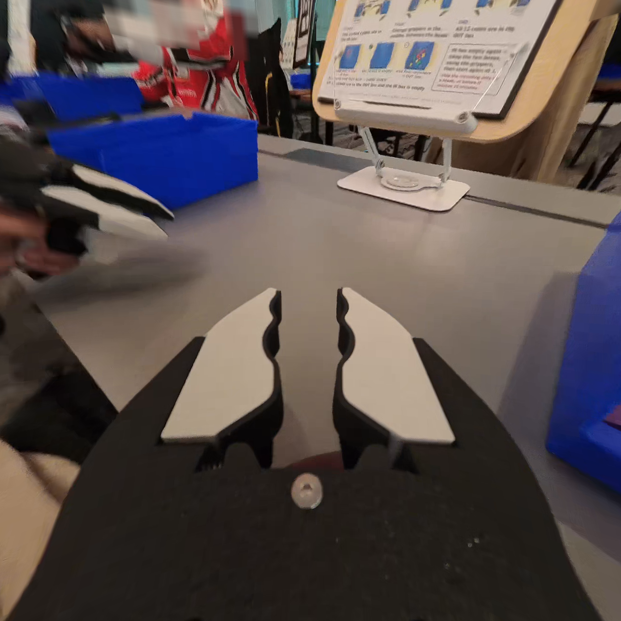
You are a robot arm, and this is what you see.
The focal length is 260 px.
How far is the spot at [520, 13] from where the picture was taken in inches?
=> 11.9
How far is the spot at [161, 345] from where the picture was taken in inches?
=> 9.3
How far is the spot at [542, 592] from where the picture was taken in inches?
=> 1.5
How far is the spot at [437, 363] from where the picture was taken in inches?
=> 3.3
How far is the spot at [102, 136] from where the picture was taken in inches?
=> 18.9
